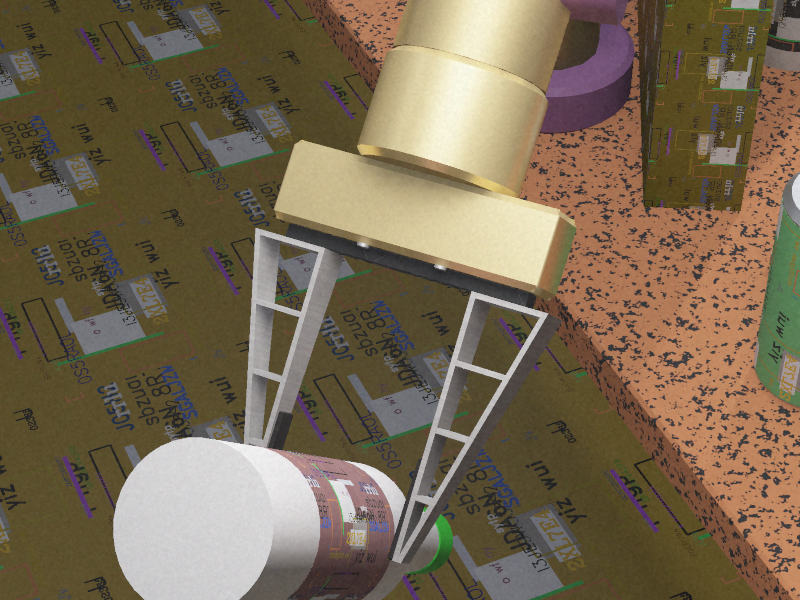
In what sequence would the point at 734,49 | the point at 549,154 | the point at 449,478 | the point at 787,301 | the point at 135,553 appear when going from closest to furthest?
the point at 135,553
the point at 449,478
the point at 787,301
the point at 734,49
the point at 549,154

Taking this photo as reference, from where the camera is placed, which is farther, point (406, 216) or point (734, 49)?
point (734, 49)

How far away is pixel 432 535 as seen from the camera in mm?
804

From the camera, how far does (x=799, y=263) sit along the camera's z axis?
2.996 feet

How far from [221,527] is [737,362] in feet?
1.498

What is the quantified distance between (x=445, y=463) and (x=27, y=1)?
1156 millimetres

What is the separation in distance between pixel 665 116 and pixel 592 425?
1.140 m

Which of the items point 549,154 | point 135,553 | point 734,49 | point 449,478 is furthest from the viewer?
point 549,154

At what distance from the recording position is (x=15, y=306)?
2.321 metres

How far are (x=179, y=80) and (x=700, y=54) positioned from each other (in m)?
1.741

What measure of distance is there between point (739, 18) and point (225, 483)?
0.507 meters

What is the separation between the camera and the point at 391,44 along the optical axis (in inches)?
48.35

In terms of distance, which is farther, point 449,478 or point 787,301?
point 787,301

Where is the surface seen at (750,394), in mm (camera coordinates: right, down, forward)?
(187, 50, 982)

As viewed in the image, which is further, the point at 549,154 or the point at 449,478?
the point at 549,154

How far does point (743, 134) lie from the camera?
1058 millimetres

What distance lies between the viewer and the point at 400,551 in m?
0.710

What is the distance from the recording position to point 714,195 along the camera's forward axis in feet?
3.573

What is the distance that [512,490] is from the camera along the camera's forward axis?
6.850 feet

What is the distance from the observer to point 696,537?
6.677 feet

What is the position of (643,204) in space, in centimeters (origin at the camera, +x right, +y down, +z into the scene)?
(14.5, -5.7, 109.8)

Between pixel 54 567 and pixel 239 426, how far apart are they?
0.930ft

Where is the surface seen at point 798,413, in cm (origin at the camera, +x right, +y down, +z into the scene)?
(21.0, 6.0, 97.1)
